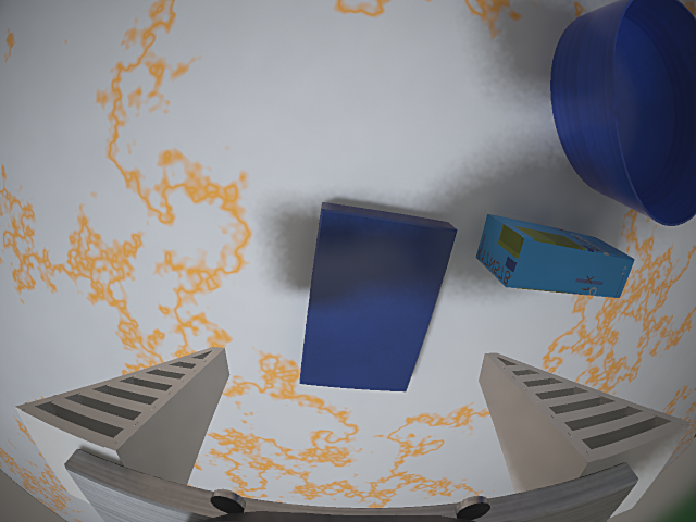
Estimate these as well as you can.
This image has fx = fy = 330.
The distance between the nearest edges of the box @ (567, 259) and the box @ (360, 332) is 17 millimetres.
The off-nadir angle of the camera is 23 degrees.
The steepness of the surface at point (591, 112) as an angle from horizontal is 86 degrees.
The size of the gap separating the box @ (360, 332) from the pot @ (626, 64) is 67 millimetres.
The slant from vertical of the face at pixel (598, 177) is 4 degrees.
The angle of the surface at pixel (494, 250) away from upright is 0 degrees.
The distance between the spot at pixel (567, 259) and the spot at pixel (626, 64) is 110 millimetres.
